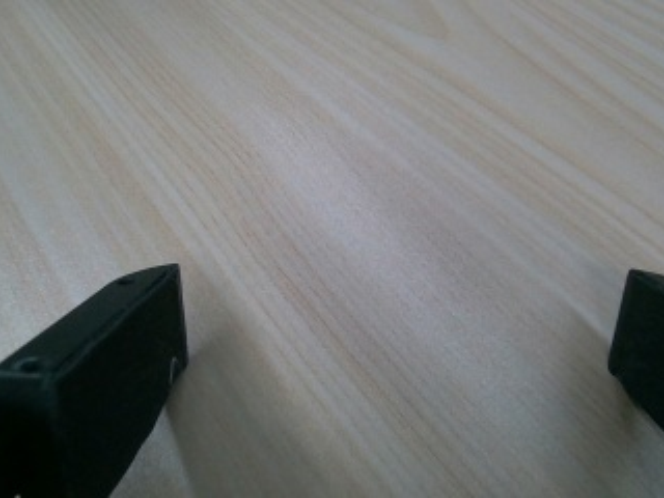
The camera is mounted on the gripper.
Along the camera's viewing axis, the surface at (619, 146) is 4.8 inches out.
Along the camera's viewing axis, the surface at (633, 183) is 4.6 inches out.
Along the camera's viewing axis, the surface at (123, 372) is 2.6 inches out.
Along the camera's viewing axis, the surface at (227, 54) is 5.7 inches out.
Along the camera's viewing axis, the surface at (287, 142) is 5.0 inches out.
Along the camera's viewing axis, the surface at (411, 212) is 4.5 inches out.
